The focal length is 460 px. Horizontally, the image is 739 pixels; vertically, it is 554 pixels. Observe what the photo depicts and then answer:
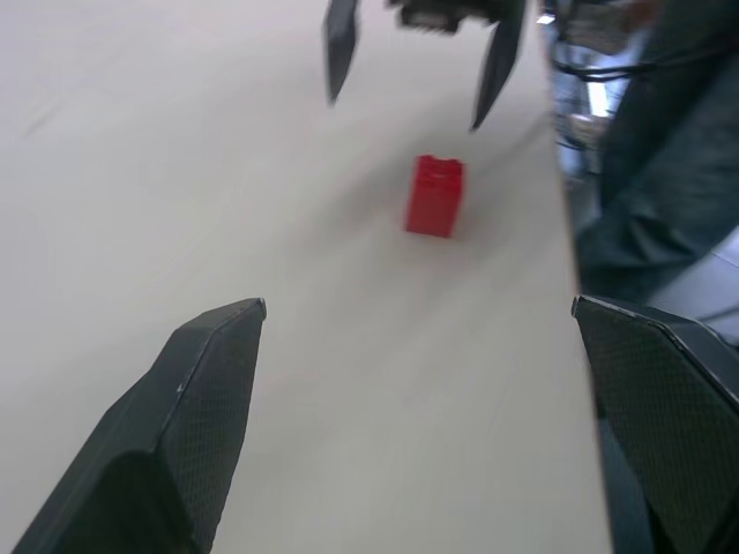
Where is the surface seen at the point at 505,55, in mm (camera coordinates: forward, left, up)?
(234, -70, 116)

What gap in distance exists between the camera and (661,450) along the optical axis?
7.2 cm

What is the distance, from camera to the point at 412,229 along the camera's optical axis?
26.7 cm

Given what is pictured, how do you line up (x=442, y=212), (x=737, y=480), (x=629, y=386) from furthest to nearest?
(x=442, y=212), (x=629, y=386), (x=737, y=480)

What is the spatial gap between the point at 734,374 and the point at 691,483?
0.017m

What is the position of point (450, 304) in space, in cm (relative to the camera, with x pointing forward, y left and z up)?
(24.0, -4.3, -1.3)

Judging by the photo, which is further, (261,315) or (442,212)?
(442,212)

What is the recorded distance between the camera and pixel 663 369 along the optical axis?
7.1cm

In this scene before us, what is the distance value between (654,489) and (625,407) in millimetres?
14

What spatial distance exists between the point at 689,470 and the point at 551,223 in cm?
23.1

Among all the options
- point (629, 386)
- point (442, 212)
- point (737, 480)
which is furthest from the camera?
point (442, 212)

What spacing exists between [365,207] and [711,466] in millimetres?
233

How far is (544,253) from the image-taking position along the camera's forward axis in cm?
26.4

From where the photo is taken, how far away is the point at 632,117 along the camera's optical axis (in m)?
0.801

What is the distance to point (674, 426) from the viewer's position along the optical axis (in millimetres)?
69

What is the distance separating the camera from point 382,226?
0.886 ft

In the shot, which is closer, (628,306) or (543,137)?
(628,306)

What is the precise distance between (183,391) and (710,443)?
0.073 meters

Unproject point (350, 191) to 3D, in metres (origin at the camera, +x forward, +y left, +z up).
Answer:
(0.287, 0.012, 0.055)

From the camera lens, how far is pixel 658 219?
2.288ft

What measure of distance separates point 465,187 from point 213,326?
24.3 cm

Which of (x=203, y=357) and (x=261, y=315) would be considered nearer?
(x=203, y=357)

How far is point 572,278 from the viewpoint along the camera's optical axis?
0.835 ft
